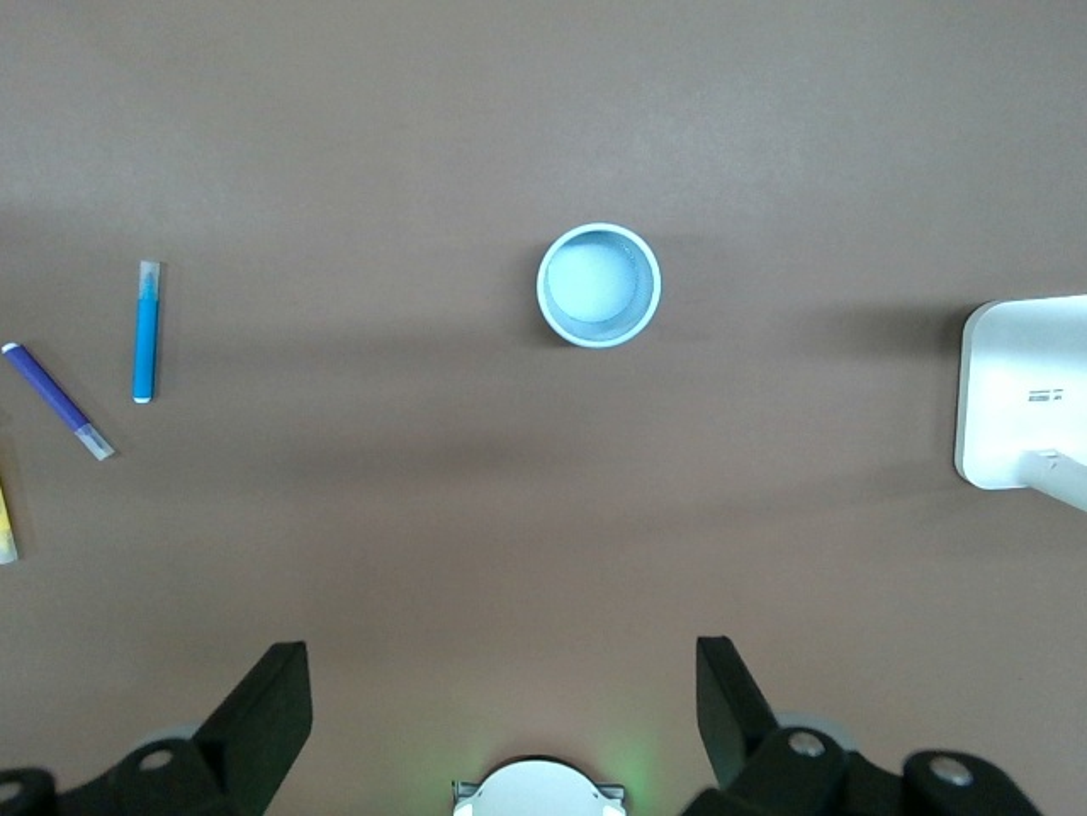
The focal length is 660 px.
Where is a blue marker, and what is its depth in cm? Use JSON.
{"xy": [148, 267], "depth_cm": 58.4}
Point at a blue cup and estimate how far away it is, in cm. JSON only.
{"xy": [598, 284], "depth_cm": 56.7}
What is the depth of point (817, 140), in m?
0.534
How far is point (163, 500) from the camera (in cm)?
64.6
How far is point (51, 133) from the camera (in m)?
0.561
